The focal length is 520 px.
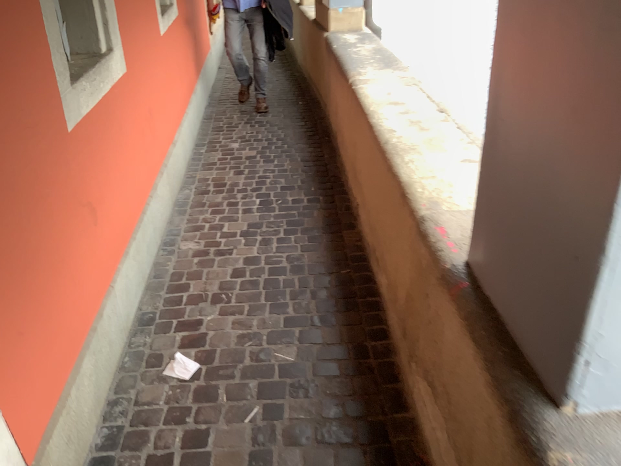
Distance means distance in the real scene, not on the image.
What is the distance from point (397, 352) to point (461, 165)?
0.73m

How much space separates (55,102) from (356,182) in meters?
1.58

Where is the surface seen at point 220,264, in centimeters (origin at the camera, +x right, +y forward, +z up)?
(-42, 259, -16)

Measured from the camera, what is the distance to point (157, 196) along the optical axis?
9.51 feet

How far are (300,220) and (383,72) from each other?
1080 mm

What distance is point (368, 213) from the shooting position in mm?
2375

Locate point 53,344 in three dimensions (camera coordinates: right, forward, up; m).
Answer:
(-0.72, 1.48, -0.32)

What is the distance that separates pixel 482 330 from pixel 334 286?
4.22ft

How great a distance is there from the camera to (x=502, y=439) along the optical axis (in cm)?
98

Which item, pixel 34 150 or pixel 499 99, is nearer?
pixel 499 99

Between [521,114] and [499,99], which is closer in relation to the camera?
[521,114]

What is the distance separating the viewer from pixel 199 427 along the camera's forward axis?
1.70 m

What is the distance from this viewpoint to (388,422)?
66.8 inches

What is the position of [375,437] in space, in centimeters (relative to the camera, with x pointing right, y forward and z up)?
(22, 165, -65)

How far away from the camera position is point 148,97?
2.83 meters

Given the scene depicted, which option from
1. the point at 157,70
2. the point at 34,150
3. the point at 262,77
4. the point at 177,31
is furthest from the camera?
the point at 262,77

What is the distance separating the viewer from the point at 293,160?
3777mm

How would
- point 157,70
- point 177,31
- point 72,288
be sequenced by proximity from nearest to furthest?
point 72,288 < point 157,70 < point 177,31

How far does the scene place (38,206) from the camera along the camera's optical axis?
144cm

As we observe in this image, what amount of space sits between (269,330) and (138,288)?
0.65 m

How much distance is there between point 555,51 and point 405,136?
1.37 metres

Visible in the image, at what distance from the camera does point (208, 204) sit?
321 cm

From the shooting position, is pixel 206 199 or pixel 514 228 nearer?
pixel 514 228
